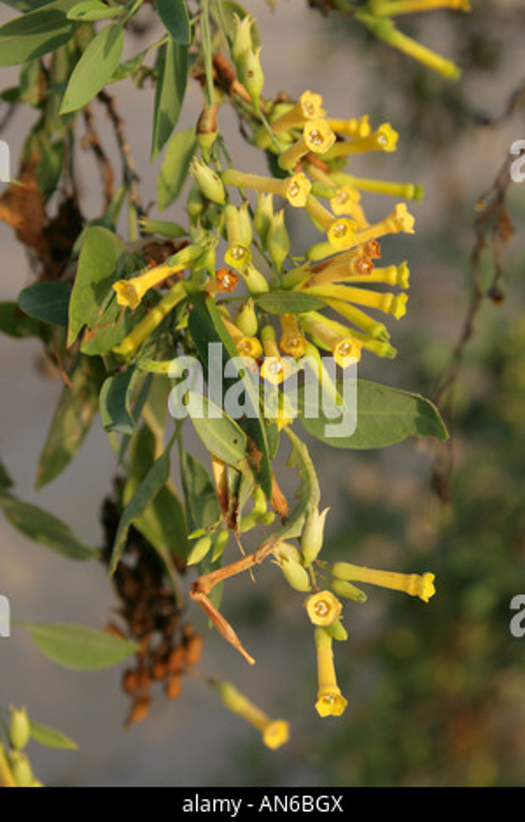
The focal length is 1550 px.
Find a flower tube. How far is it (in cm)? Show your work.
Position in the image: (387, 579)
Edge pixels: (331, 569), (434, 588)
Apparent span = √((434 - 331)² + (588 - 569)²) = 105 px
Physical span ≈ 3.4 cm
Distance = focal length · physical span / apparent span = 1550 · 3.4 / 105 = 50.2 cm
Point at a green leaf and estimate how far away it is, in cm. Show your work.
Position in the image: (254, 420)
Edge pixels: (198, 299), (270, 495)
Apparent span = √((270 - 198)² + (495 - 299)²) = 209 px
Physical span ≈ 6.5 cm
Distance = focal length · physical span / apparent span = 1550 · 6.5 / 209 = 48.2 cm
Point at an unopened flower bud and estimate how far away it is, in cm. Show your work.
Position in the image: (279, 240)
Edge pixels: (277, 212), (279, 270)
Apparent span = √((279 - 277)² + (270 - 212)²) = 58 px
Physical span ≈ 1.9 cm
Distance = focal length · physical span / apparent span = 1550 · 1.9 / 58 = 50.8 cm
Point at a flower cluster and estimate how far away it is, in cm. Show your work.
Position in the image: (298, 312)
Edge pixels: (251, 18), (282, 737)
Apparent span = √((282 - 251)² + (737 - 18)²) = 720 px
Physical span ≈ 23.4 cm
Distance = focal length · physical span / apparent span = 1550 · 23.4 / 720 = 50.4 cm
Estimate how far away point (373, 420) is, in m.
0.507
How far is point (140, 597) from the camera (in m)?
0.659
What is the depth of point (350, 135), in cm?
59.2
